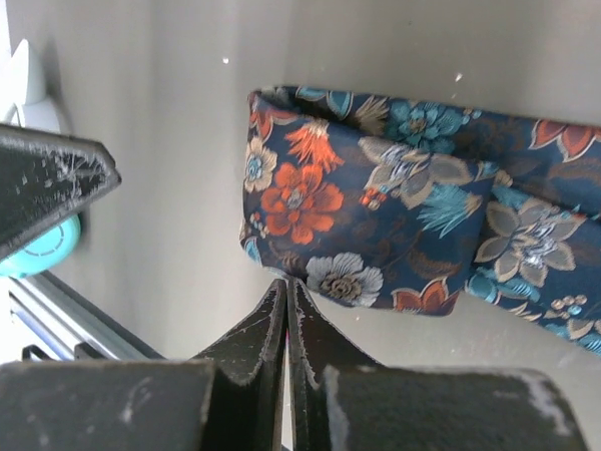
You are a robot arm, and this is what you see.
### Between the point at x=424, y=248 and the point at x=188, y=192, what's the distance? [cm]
17.8 cm

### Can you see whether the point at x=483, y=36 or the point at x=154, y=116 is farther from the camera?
the point at x=154, y=116

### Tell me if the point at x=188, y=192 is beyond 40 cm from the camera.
nope

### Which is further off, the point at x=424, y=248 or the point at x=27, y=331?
the point at x=27, y=331

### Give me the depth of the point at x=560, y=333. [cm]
13.7 cm

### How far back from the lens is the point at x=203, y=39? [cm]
23.2 cm

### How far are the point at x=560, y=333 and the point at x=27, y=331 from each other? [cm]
59.6 cm

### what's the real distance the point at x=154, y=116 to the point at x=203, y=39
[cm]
6.9 cm

